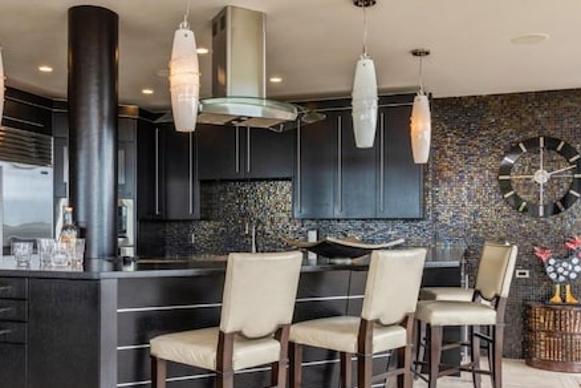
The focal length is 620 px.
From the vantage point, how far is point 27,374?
262 cm

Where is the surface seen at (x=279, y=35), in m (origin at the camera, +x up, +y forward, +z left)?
(1.04, 4.15, 0.08)

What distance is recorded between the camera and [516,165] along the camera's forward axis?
595cm

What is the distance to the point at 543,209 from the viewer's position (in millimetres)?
5855

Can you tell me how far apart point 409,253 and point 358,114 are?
1.08 m

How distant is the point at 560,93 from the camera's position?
5885mm

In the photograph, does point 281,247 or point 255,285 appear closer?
point 255,285

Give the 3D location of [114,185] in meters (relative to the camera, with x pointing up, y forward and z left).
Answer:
(0.05, 3.58, 1.02)

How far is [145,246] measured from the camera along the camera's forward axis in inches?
262

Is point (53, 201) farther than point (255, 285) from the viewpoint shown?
Yes

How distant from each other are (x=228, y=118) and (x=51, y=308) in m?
1.64

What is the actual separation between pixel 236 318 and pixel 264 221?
4169 mm

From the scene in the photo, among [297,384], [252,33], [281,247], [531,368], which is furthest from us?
[281,247]

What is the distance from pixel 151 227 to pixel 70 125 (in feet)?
11.2

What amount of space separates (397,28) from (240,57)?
3.53 ft

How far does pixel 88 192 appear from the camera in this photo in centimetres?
344

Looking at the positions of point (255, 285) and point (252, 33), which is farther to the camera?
point (252, 33)

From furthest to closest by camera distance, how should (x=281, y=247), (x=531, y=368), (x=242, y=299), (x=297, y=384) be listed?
(x=281, y=247) → (x=531, y=368) → (x=297, y=384) → (x=242, y=299)

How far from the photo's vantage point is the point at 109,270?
2619 millimetres

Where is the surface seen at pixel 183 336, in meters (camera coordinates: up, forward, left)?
(-0.62, 2.67, 0.46)

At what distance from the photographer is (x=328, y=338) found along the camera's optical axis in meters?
2.90

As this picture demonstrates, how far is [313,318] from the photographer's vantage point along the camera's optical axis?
337cm

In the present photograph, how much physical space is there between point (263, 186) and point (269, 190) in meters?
0.09
